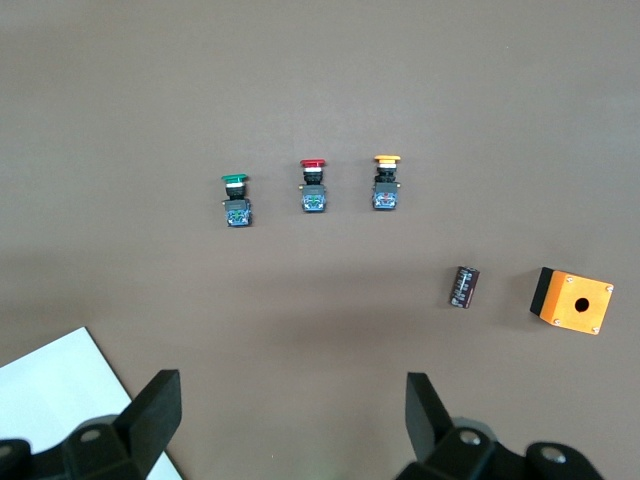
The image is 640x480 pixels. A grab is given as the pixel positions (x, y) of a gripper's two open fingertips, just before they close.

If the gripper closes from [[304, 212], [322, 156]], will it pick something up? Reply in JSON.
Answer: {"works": true}

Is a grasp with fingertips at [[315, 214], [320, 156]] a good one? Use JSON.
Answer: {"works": true}

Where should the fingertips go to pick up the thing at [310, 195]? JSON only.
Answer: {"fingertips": [[293, 185], [331, 185]]}

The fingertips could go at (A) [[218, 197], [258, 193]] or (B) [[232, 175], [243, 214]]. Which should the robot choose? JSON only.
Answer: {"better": "A", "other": "finger_hits_object"}

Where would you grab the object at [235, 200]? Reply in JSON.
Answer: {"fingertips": [[221, 202], [256, 199]]}

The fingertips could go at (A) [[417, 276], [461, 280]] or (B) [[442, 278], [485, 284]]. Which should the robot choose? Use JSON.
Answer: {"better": "B", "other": "finger_hits_object"}

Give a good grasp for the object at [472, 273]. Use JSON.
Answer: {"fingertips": [[457, 311], [471, 259]]}

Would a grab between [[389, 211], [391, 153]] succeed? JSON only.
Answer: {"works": true}

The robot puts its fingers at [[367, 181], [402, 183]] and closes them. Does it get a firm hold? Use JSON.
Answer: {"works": true}

